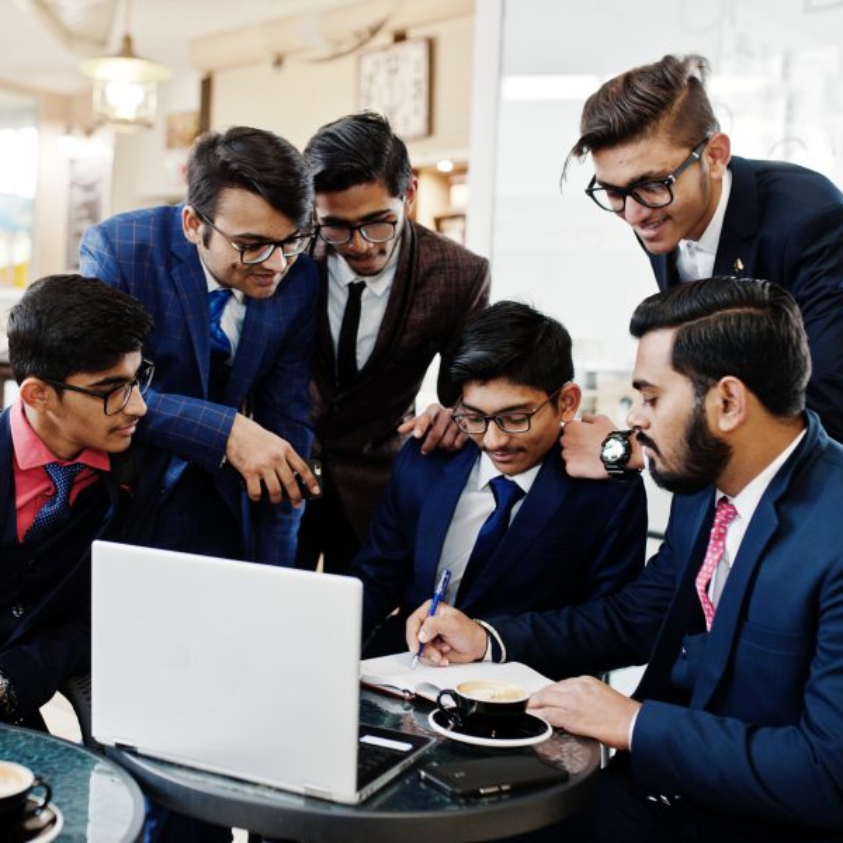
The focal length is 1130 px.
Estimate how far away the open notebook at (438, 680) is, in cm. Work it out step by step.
Endpoints: (360, 666), (552, 683)
Physical span ≈ 27.1 cm
Apparent span = √((552 - 360)² + (683 - 666)²) = 193 px
Depth = focal length × physical span / apparent span = 1130 × 27.1 / 193 = 158.7 cm
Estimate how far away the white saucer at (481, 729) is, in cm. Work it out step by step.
Endpoints: (428, 726), (553, 731)
Physical span ≈ 14.7 cm
Apparent span = √((553 - 428)² + (731 - 726)²) = 125 px
Depth = focal length × physical span / apparent span = 1130 × 14.7 / 125 = 132.9 cm
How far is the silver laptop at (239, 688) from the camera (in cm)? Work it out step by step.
Endpoints: (90, 692), (432, 741)
Physical span ≈ 36.9 cm
Apparent span = √((432 - 90)² + (741 - 692)²) = 345 px
Depth = focal length × physical span / apparent span = 1130 × 36.9 / 345 = 120.9 cm
